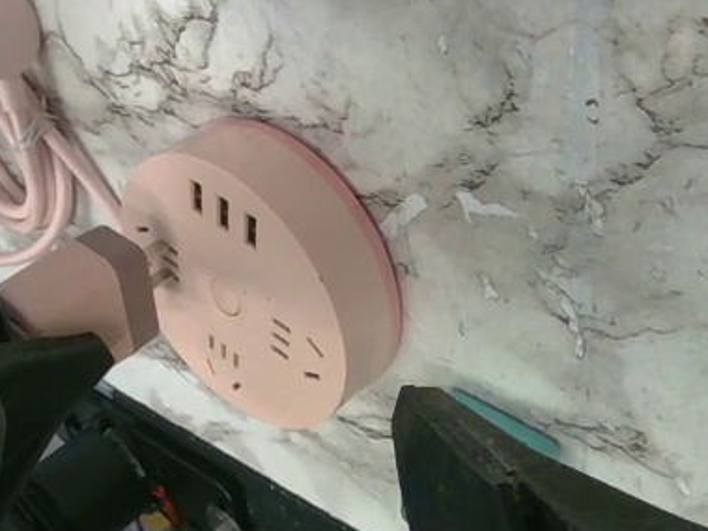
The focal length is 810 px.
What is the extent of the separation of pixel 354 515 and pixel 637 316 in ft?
0.596

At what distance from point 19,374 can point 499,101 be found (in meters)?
0.149

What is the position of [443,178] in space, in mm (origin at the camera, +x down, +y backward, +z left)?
(-23, -229, -23)

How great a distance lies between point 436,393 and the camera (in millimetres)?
139

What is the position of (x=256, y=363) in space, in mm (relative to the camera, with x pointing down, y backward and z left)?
(35, -283, 35)

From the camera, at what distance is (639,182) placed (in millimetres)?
194

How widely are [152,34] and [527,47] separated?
0.140 m

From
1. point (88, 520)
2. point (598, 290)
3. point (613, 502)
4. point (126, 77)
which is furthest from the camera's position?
point (88, 520)

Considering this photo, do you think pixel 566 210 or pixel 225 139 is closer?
pixel 566 210

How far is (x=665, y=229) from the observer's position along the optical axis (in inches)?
7.71

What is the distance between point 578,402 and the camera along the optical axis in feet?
0.780

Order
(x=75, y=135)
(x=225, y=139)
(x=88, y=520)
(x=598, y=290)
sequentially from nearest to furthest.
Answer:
(x=598, y=290)
(x=225, y=139)
(x=75, y=135)
(x=88, y=520)

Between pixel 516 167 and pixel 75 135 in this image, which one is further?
pixel 75 135

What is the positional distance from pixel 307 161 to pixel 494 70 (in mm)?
67

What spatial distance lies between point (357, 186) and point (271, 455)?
0.170 m

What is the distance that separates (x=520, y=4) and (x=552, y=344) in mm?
93

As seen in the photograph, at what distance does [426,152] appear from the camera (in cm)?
22.8

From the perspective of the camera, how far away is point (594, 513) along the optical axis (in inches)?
3.52

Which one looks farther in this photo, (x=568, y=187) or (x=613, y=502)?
(x=568, y=187)

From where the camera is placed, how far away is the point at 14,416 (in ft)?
0.735

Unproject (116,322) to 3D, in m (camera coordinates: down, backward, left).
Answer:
(0.019, -0.259, 0.079)

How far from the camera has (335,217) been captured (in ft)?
0.794

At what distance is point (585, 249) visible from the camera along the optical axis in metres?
0.212
